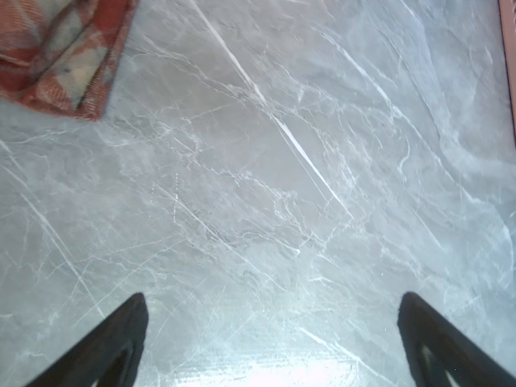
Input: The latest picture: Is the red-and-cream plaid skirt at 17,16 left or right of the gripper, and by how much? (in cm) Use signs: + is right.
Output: -16.5
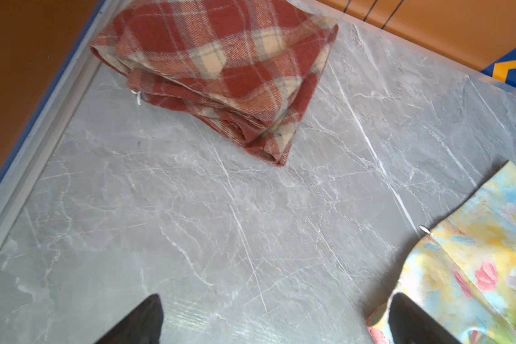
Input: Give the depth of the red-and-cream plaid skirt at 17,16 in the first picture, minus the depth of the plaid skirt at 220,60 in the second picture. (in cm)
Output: -11.5
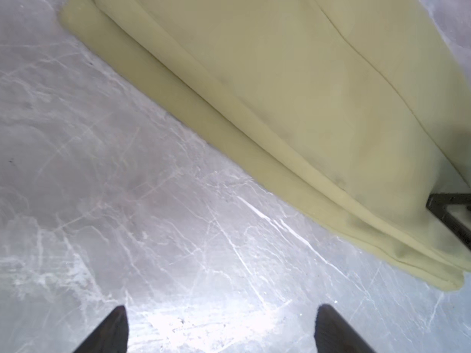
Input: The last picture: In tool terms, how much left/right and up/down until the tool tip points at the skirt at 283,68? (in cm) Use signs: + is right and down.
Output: (4.9, -6.7)
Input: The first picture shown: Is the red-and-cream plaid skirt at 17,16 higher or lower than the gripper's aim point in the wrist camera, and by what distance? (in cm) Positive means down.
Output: -9.2
